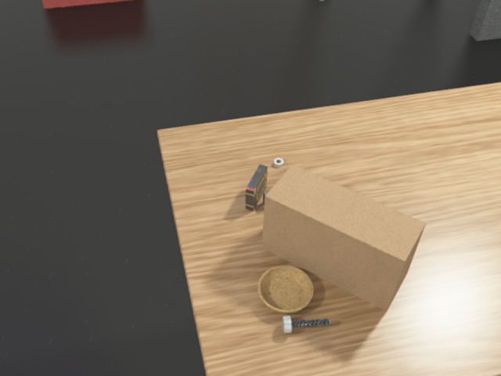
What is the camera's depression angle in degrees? 46
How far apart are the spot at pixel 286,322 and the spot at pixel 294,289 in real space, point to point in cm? 8.8
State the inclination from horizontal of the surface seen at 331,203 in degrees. 0
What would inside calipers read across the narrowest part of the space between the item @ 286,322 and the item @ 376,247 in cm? 7.8
